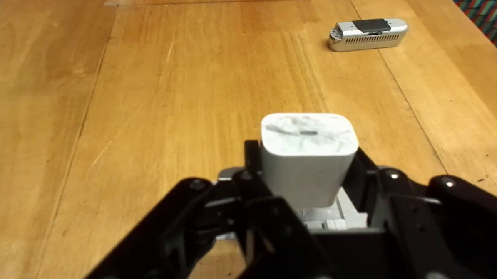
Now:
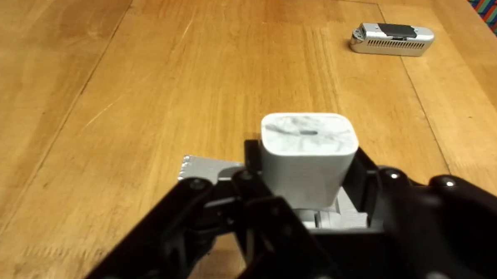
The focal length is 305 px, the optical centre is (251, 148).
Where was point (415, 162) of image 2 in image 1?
[406, 154]
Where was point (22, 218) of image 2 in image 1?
[49, 269]
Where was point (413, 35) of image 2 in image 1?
[388, 27]
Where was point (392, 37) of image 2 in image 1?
[368, 33]
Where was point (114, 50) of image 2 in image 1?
[103, 85]
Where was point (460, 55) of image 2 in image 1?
[434, 39]
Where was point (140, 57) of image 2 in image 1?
[129, 88]
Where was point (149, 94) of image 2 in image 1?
[145, 125]
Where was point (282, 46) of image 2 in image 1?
[265, 56]
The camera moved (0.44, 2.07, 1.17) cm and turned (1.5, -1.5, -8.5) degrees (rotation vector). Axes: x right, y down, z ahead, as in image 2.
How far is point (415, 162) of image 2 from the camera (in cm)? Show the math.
In image 1: (406, 154)
Lens distortion: small
Corrected for the turn = (406, 154) rotated by (-1.5, 1.5, 8.5) degrees = (413, 186)
Shift in y = 186 - 162 = 24 px
Pixels from centre = 186 - 148 = 38 px
Depth = (focal length × move down - pixels from centre × move ahead) / shift = (305 × 2.07 - 38 × 1.17) / 24 = (631.35 - 44.46) / 24 = 586.89 / 24 = 24.5 cm
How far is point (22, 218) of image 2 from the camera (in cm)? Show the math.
In image 1: (49, 269)
Lens distortion: small
Corrected for the turn = (49, 269) rotated by (-1.5, 1.5, 8.5) degrees = (42, 246)
Shift in y = 246 - 218 = 28 px
Pixels from centre = 246 - 148 = 98 px
Depth = (focal length × move down - pixels from centre × move ahead) / shift = (305 × 2.07 - 98 × 1.17) / 28 = (631.35 - 114.66) / 28 = 516.69 / 28 = 18.5 cm
